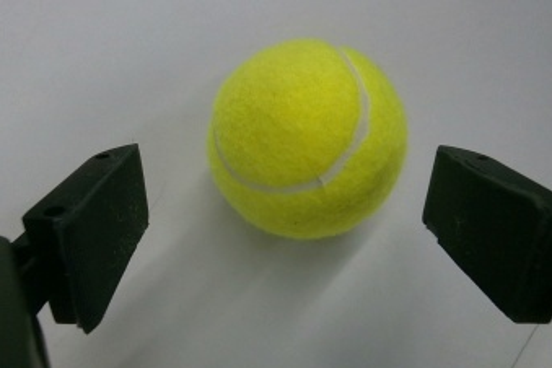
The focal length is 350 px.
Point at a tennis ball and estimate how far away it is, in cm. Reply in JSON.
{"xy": [308, 140], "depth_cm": 9.2}
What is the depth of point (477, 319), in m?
0.14
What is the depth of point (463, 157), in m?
0.09
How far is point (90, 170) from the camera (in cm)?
8.4
